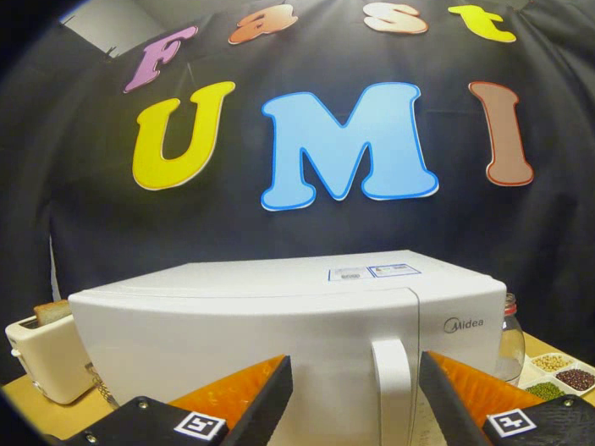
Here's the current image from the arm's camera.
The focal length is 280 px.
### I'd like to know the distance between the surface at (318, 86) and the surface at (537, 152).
Approx. 538mm.

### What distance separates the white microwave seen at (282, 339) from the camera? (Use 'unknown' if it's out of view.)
Approx. 167mm.

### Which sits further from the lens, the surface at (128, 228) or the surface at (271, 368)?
The surface at (128, 228).

